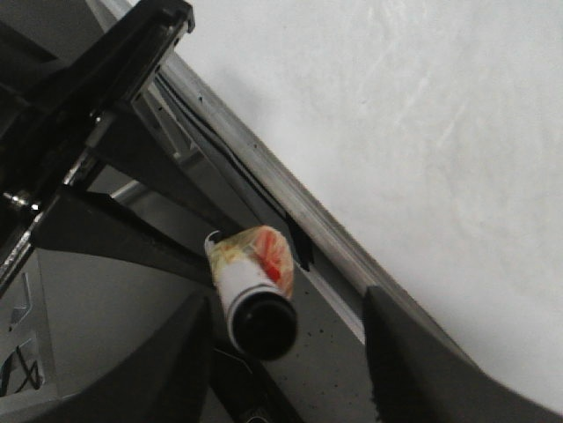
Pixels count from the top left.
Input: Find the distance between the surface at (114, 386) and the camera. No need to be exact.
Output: 7 cm.
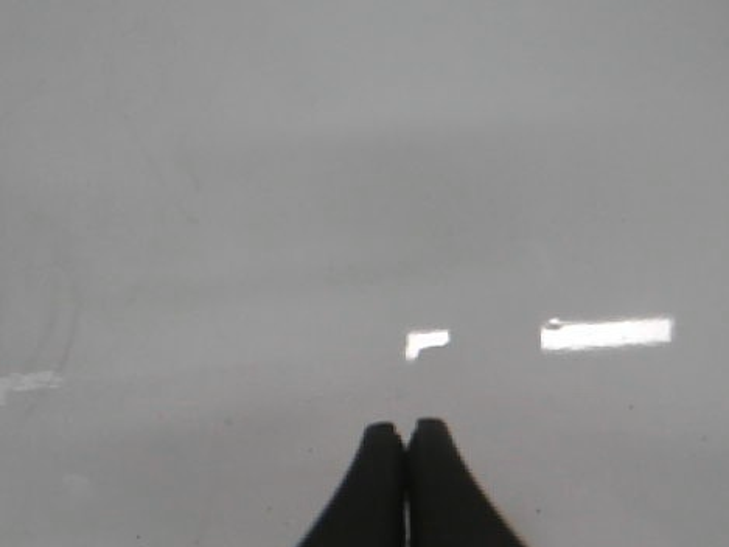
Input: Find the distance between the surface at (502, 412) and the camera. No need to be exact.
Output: 18 cm.
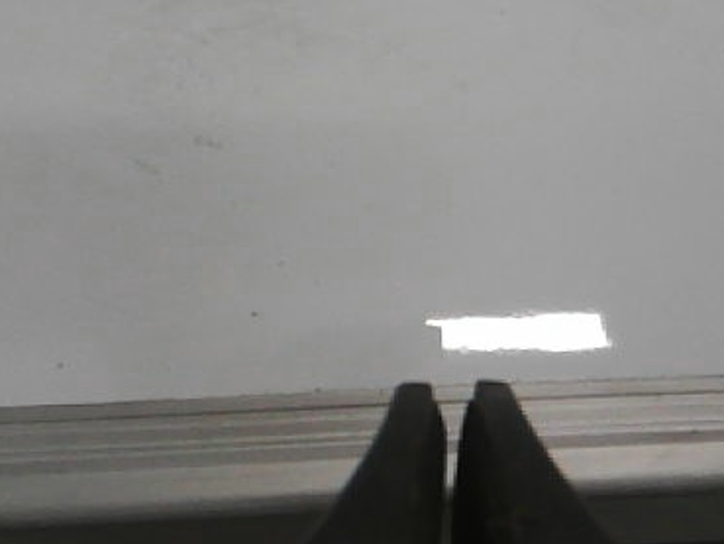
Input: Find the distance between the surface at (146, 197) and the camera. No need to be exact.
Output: 18 cm.
